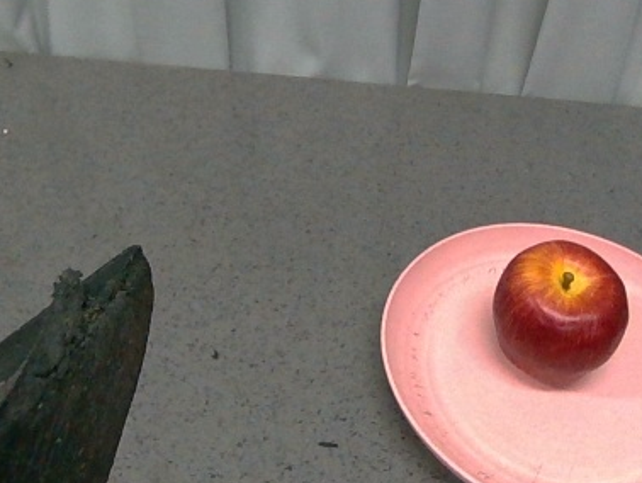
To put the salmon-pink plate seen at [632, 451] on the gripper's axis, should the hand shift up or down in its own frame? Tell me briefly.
You'd move down.
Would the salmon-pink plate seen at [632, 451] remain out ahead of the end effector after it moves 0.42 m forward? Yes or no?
no
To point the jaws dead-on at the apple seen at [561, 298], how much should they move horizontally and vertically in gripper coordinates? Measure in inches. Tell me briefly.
Shift 4.1 in to the right and 8.1 in down.
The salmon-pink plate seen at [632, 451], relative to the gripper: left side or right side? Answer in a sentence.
To reach the salmon-pink plate seen at [632, 451], the hand has to go right.
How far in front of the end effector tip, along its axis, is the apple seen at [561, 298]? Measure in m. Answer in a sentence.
The axial distance from the jaws to the apple seen at [561, 298] is 0.219 m.
